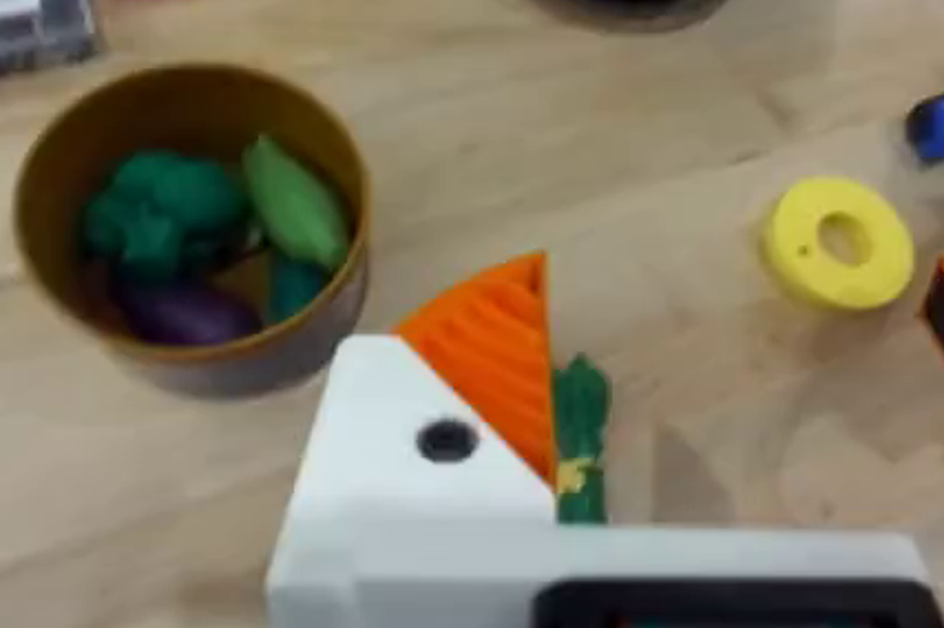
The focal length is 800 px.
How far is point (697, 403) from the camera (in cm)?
44.0
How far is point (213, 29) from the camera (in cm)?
49.0
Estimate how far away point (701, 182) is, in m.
0.506
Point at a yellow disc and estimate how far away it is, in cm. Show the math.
Position in the image: (856, 281)
Endpoints: (771, 213), (911, 273)
Size in pixels = sqrt((911 - 771)**2 + (273 - 213)**2) = 152 px
Physical size ~ 9.2 cm
Distance = focal length * physical size / size in pixels = 800 * 9.2 / 152 = 48.4 cm
